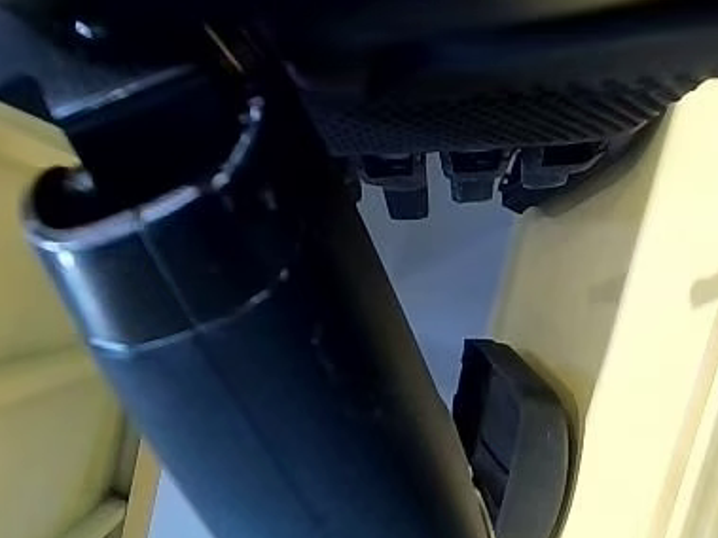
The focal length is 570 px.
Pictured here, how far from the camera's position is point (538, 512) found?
320 millimetres

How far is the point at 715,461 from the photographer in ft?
0.69

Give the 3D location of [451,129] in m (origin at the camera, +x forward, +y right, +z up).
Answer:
(0.071, 0.011, 0.017)

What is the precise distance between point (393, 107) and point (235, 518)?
0.05m

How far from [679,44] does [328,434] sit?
2.04 inches

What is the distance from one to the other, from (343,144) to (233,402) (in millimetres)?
36

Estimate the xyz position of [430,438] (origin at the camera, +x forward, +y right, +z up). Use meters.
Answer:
(0.068, 0.009, -0.021)

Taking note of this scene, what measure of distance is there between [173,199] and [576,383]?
0.35 metres

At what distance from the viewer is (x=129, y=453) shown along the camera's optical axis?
0.72 m

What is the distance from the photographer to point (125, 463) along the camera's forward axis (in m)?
0.72

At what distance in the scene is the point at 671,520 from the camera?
0.708 ft

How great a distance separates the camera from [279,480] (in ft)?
0.20

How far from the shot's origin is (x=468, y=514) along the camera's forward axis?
7.1cm

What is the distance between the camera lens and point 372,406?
62 millimetres

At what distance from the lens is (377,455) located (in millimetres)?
62

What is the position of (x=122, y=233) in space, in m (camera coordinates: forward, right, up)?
(0.054, -0.021, 0.003)

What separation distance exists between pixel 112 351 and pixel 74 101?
23 millimetres
